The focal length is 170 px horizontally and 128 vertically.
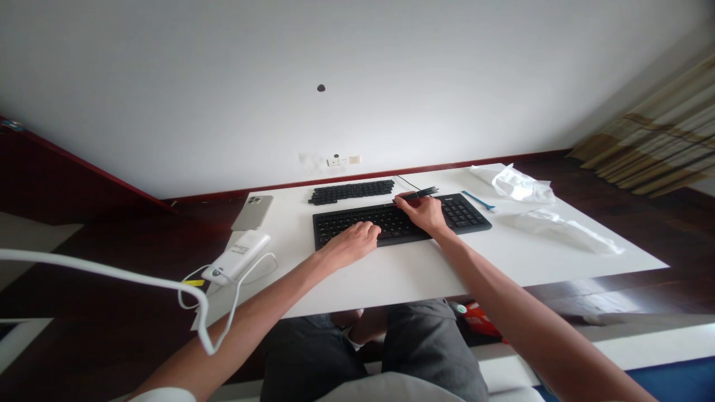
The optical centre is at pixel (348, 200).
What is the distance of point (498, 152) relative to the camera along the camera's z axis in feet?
4.834

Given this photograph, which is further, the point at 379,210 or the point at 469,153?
the point at 469,153

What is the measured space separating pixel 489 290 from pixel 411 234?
6.87 inches

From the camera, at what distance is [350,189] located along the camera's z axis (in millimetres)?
558

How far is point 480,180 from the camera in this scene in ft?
1.769

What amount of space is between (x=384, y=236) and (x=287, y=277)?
0.230 m

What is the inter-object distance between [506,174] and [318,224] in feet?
1.938

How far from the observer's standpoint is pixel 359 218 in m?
0.459

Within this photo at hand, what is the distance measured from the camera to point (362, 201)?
0.512 m

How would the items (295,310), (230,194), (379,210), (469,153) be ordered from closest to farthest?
(295,310)
(379,210)
(469,153)
(230,194)

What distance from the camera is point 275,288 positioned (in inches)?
11.03

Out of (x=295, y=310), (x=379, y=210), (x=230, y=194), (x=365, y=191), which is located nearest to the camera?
(x=295, y=310)

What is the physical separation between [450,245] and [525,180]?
17.03 inches

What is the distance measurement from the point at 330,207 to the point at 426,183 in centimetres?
32.3

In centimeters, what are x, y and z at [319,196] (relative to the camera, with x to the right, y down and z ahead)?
(-9.0, -1.5, 54.5)

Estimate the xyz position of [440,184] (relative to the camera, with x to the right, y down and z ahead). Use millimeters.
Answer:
(294, -67, 549)

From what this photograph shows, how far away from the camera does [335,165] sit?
4.834 ft

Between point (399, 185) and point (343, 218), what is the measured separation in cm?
23.8

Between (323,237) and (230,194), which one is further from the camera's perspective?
(230,194)

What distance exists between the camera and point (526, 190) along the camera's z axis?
495mm

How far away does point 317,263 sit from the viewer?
1.020 ft

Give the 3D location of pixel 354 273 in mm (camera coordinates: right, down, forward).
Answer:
(13, 201, 358)

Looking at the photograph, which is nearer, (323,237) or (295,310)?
(295,310)
